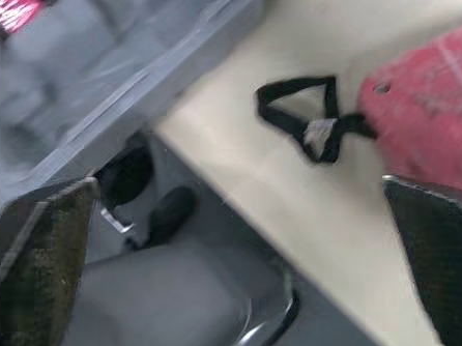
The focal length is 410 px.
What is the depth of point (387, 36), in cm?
14.8
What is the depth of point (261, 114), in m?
0.146
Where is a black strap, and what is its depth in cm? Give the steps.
Pixel: (350, 123)
Opposite edges: (285, 80), (339, 151)
Size in pixels = sqrt((339 - 285)**2 + (151 - 80)**2) = 89 px
Physical size ~ 3.2 cm
Distance from the camera = focal length * physical size / size in pixels = 410 * 3.2 / 89 = 14.7 cm
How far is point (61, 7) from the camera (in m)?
0.164
